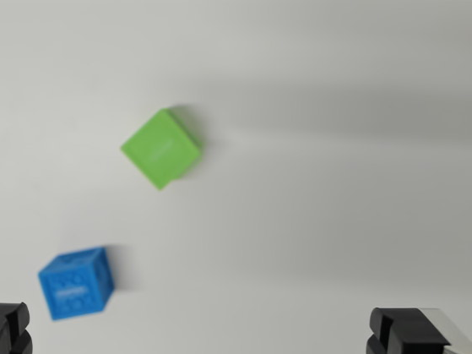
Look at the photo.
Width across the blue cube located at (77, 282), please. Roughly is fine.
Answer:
71 mm
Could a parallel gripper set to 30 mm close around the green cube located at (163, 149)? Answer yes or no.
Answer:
No
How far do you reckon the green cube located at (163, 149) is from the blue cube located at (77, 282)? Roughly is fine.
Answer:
158 mm
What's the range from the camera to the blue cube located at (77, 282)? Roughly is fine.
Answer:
424 mm
